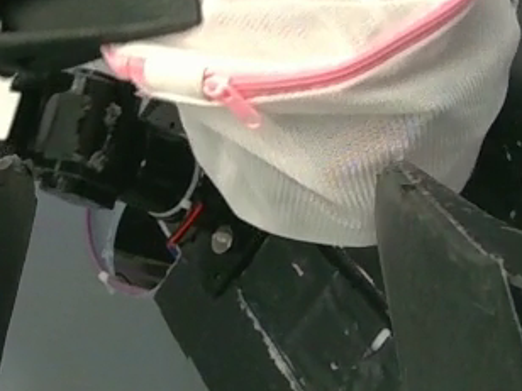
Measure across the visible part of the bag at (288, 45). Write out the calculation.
Actual span ≈ 15.3 cm
Edges: (114, 45), (516, 45)
Span in pixels = 516 - 114 = 402 px
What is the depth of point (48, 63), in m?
0.280
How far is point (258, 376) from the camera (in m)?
0.444
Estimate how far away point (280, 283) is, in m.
0.462
